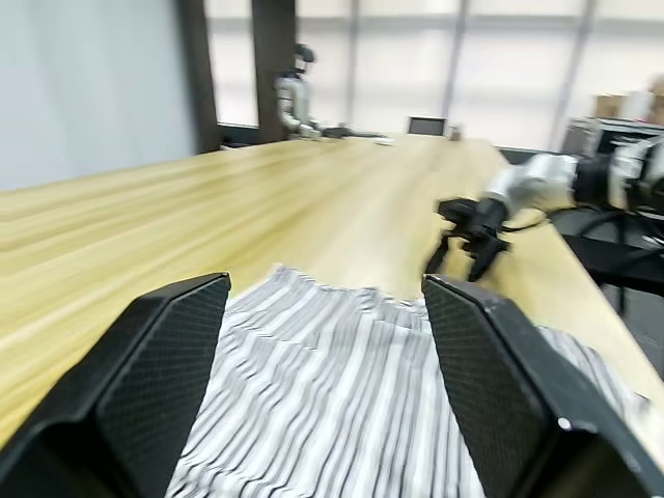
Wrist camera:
Operator: Given the spot at pixel (227, 252) and the spot at pixel (379, 465), return the one farther from the camera. Answer in a sentence.
Robot: Comparing the spot at pixel (379, 465) and the spot at pixel (227, 252), the more distant object is the spot at pixel (227, 252).
Operator: How far away does the spot at pixel (202, 436) sit from the point where this was shot? Answer in a sentence.
Robot: The z-distance from the camera to the spot at pixel (202, 436) is 9.3 inches.
Operator: What's the camera depth reading for the spot at pixel (90, 286)? Answer in a sentence.
Robot: The z-distance from the camera to the spot at pixel (90, 286) is 15.6 inches.
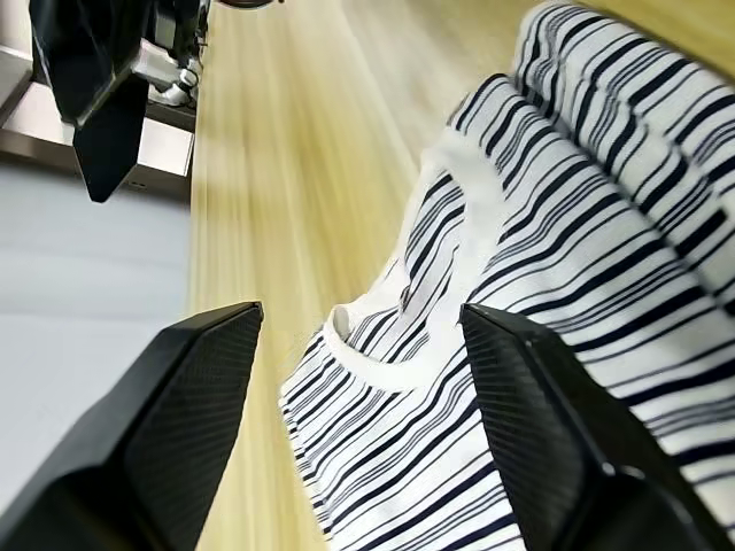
Operator: Given the spot at pixel (712, 37) and the spot at pixel (360, 454), return the one farther from the camera. Answer in a sentence.
Robot: Comparing the spot at pixel (360, 454) and the spot at pixel (712, 37), the more distant object is the spot at pixel (360, 454).
Operator: How far away does the spot at pixel (507, 286) sit from the point where this was shot? Answer in a sentence.
Robot: The z-distance from the camera to the spot at pixel (507, 286) is 5.9 inches.
Operator: What's the camera depth reading for the spot at pixel (672, 285)? Answer in a sentence.
Robot: The z-distance from the camera to the spot at pixel (672, 285) is 4.2 inches.
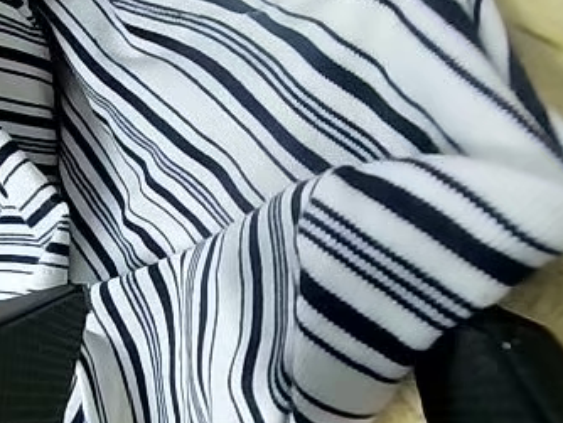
Operator: Given the spot at pixel (76, 137) and the spot at pixel (435, 226), return the one farther from the camera. Answer in a sentence.
Robot: Comparing the spot at pixel (435, 226) and the spot at pixel (76, 137), the more distant object is the spot at pixel (76, 137).
Operator: How far away does the spot at pixel (171, 176) sit from the point where this was shot? Answer in a sentence.
Robot: The z-distance from the camera to the spot at pixel (171, 176) is 5.8 inches.
Operator: What's the camera depth reading for the spot at pixel (423, 283)? Answer in a sentence.
Robot: The z-distance from the camera to the spot at pixel (423, 283) is 2.9 inches.
